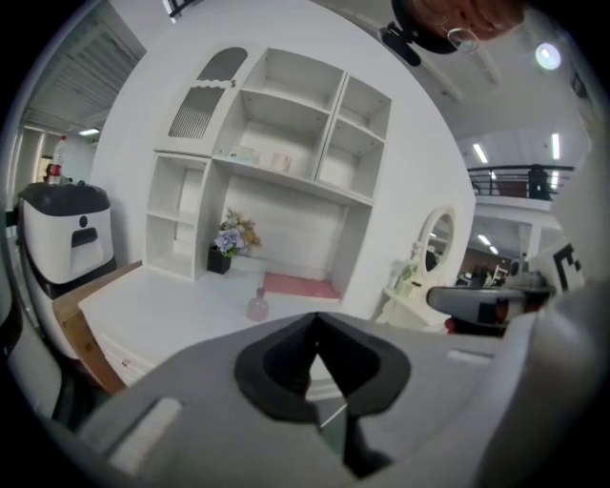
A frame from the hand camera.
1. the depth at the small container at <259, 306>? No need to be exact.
It's roughly 43 centimetres from the lens.
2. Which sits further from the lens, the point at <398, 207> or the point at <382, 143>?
The more distant is the point at <398, 207>.
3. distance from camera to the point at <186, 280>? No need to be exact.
Its depth is about 48 centimetres.
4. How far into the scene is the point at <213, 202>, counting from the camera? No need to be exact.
About 55 centimetres.
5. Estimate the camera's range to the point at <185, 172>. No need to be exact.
It's roughly 58 centimetres from the lens.
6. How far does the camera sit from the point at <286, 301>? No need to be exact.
Estimated at 58 centimetres.
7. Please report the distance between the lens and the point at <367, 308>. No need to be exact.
Somewhere near 104 centimetres.
